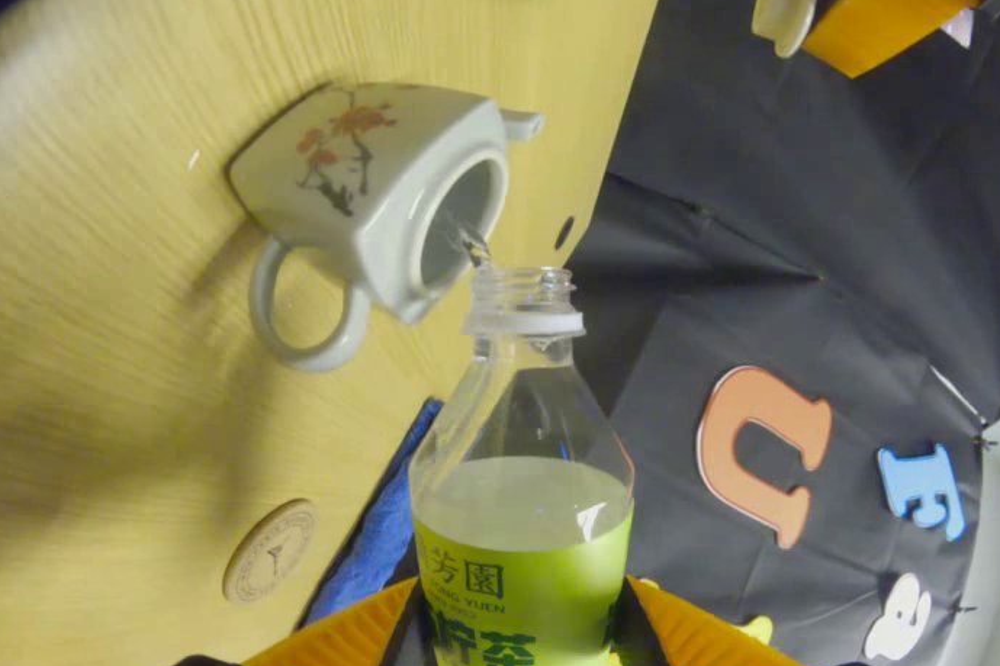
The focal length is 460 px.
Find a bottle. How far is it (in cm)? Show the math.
Location: (518, 473)
Edge pixels: (412, 509), (632, 509)
Apparent span = 632 - 412 = 220 px
Physical span: about 5.3 cm
Depth = focal length * physical span / apparent span = 460 * 5.3 / 220 = 11.1 cm
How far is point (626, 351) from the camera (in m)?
0.796
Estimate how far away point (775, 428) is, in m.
0.806
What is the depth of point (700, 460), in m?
0.743
